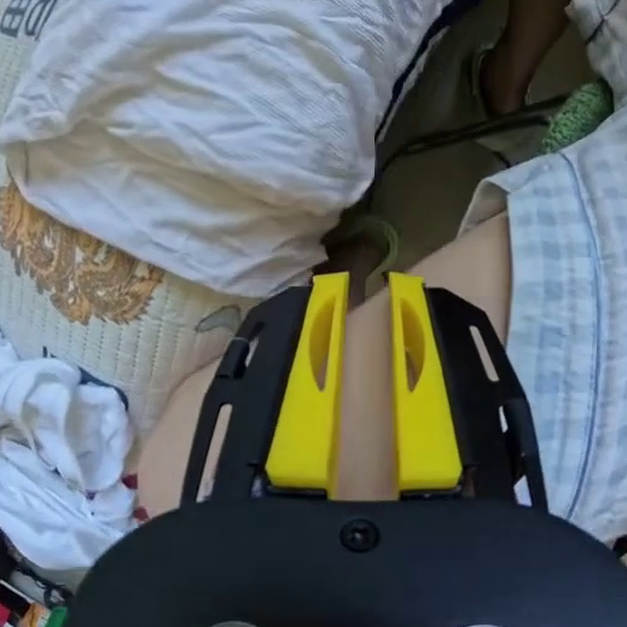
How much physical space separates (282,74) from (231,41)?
0.056 metres

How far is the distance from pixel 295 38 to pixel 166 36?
119 millimetres

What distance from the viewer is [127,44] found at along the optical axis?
0.227 metres

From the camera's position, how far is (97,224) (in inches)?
11.01

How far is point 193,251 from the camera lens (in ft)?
1.001

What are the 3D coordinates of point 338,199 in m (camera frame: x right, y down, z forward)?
(0.023, -0.110, 0.315)

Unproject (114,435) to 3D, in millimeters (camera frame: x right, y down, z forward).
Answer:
(-227, 140, 343)

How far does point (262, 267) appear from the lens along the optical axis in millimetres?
332

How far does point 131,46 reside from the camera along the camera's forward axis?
0.228m

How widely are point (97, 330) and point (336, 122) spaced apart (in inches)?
12.52

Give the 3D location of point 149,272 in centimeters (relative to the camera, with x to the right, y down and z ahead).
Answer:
(-15.9, -3.5, 30.8)

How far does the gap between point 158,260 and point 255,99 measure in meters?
0.166

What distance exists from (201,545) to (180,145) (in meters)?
0.298

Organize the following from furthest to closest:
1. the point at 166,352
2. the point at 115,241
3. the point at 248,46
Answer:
1. the point at 166,352
2. the point at 115,241
3. the point at 248,46

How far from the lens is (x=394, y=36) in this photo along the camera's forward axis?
0.251 metres

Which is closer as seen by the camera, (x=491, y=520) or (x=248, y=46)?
(x=491, y=520)

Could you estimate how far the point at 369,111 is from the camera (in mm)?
281

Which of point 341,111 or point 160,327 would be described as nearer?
point 341,111

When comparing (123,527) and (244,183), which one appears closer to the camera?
(244,183)

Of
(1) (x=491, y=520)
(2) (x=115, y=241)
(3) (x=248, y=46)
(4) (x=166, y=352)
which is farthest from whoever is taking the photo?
(4) (x=166, y=352)

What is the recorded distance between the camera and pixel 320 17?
0.737 feet

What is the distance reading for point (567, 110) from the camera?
0.250 m

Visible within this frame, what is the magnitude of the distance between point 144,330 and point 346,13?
0.361 metres
